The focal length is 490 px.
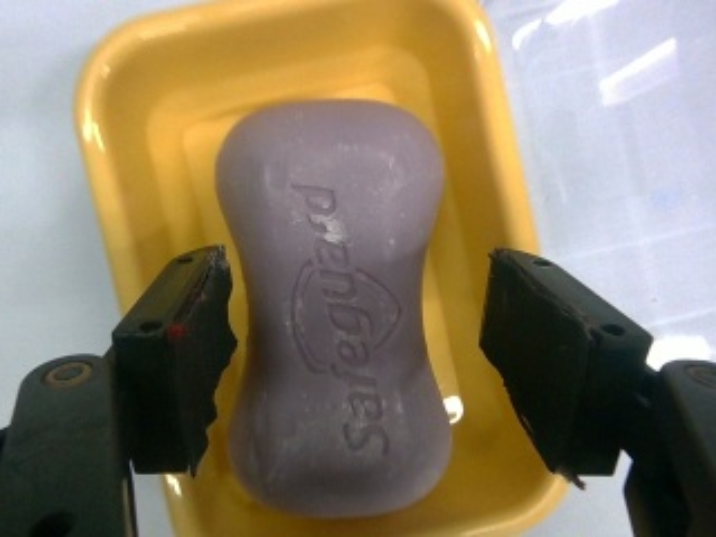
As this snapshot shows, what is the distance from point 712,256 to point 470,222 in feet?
0.274

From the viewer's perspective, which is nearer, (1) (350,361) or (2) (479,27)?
(1) (350,361)

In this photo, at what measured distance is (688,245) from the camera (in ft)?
0.497

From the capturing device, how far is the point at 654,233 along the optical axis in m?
0.150

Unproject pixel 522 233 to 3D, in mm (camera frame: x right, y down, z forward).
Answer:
(35, -7, 108)

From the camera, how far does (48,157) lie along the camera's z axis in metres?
0.129

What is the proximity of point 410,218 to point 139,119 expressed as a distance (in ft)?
0.232

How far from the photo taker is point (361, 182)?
0.081 metres

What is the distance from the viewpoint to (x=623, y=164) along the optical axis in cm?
14.8

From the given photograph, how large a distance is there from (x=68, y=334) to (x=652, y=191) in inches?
6.87

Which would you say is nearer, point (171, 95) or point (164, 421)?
point (164, 421)

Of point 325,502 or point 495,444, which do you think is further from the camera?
point 495,444

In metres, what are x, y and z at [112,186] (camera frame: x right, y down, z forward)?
(-0.051, -0.017, 0.097)

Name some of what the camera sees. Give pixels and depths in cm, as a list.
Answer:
- yellow tray [130, 68]: 10.0 cm
- purple soap bar [332, 303]: 8.3 cm

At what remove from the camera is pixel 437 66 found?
11.7cm

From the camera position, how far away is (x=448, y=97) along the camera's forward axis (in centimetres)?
11.7

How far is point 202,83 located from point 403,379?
0.085 meters

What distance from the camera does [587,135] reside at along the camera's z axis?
0.481 ft
